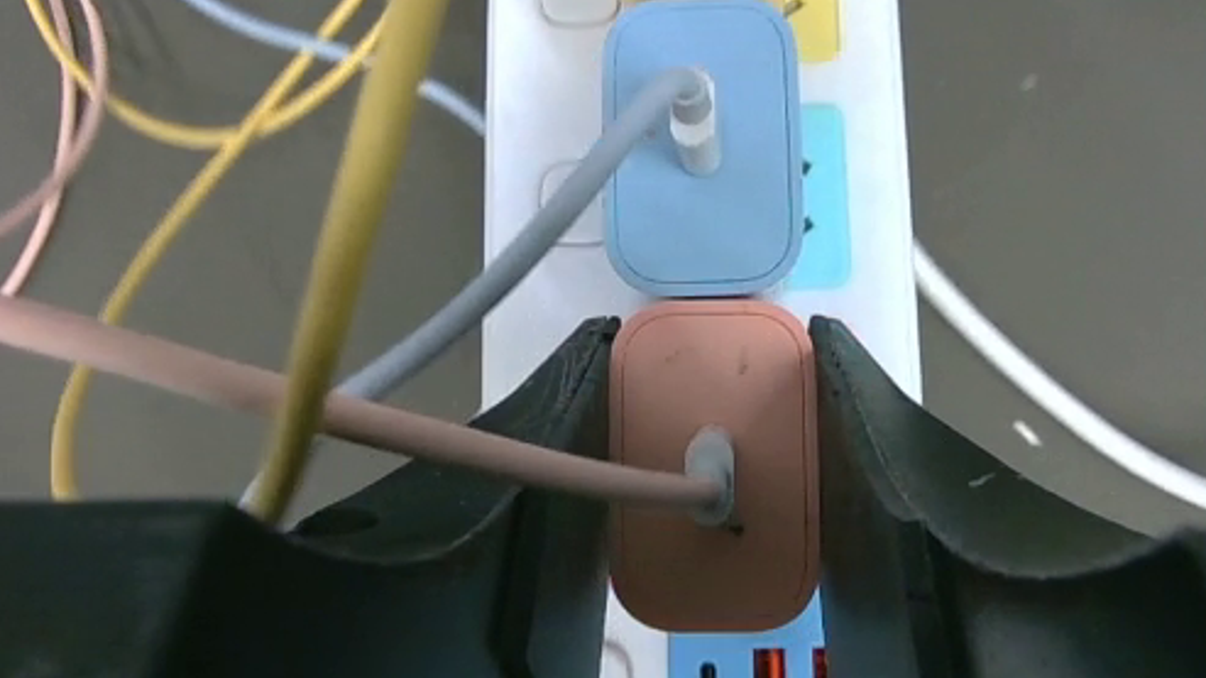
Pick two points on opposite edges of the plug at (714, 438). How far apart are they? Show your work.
True size ≈ 4.2 cm
Endpoints: (714, 302), (714, 630)
Apparent size = 630 − 302 = 328 px
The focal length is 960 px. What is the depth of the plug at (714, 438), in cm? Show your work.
Depth = focal length × true size / apparent size = 960 × 4.2 / 328 = 12.3 cm
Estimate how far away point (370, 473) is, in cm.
24.6
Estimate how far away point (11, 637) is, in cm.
3.2
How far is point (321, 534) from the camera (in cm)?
7.0
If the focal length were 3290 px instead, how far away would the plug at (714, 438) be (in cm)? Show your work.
Depth = focal length × true size / apparent size = 3290 × 4.2 / 328 = 42.1 cm
